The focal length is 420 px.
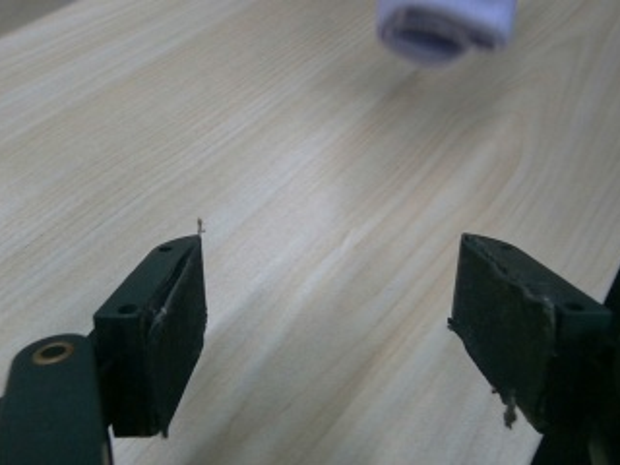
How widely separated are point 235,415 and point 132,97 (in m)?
0.123

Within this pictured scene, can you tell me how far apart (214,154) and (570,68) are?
18.2 cm

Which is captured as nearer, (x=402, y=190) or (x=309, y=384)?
(x=309, y=384)

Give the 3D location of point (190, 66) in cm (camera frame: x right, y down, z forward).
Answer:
(-5.0, -6.9, 17.3)

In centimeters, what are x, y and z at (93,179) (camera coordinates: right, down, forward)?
(-7.4, -1.8, 14.1)

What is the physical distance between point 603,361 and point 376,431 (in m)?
0.068

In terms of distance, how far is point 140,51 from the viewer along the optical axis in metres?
0.173

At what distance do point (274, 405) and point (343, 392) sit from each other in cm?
2.0

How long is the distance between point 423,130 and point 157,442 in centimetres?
14.6

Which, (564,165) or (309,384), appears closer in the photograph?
(309,384)

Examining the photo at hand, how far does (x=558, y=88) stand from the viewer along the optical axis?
0.663 feet

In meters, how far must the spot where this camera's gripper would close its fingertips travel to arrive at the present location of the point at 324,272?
0.023

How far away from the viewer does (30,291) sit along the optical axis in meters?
0.119

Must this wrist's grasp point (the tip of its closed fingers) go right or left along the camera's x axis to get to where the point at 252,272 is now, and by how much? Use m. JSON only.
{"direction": "left", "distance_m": 0.025}

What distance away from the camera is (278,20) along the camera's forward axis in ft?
0.642

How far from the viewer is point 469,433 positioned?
11.8cm

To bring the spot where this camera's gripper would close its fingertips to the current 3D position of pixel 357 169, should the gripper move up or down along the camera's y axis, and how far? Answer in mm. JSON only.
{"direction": "up", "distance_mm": 31}

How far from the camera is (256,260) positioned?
135 millimetres

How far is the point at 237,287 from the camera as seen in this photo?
0.129m

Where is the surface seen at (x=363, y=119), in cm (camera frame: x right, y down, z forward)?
(2.2, -4.6, 17.3)

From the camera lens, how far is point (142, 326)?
0.061 meters

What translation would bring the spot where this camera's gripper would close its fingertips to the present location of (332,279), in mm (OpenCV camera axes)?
(1, 8, 22)

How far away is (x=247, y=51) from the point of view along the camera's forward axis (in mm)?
182

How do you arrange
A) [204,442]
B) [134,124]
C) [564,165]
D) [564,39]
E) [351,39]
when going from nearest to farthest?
[204,442]
[134,124]
[564,165]
[351,39]
[564,39]

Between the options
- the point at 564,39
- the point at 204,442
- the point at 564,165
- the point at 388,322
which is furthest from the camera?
the point at 564,39

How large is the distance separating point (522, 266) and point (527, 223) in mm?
94

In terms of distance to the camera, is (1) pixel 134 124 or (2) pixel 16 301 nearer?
(2) pixel 16 301
